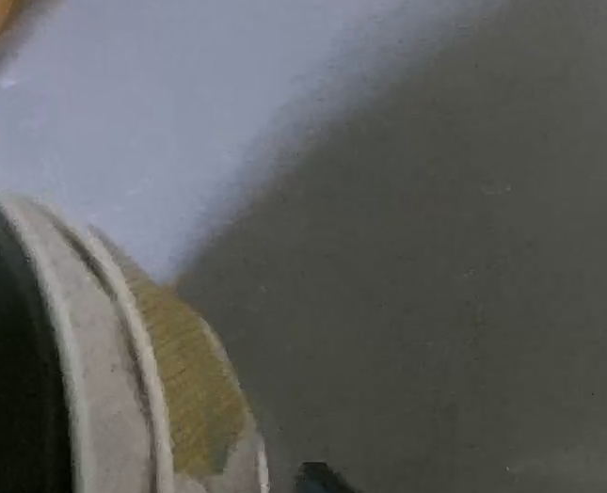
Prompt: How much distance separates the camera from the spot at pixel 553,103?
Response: 0.19 m.

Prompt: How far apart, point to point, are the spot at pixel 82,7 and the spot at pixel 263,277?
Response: 0.17 m.

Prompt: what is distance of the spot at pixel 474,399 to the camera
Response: 0.18 m.

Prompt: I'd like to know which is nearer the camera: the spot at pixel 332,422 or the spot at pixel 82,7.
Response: The spot at pixel 332,422.

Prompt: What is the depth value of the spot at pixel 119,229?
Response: 0.26 m.

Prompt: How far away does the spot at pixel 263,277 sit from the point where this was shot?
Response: 0.22 m.

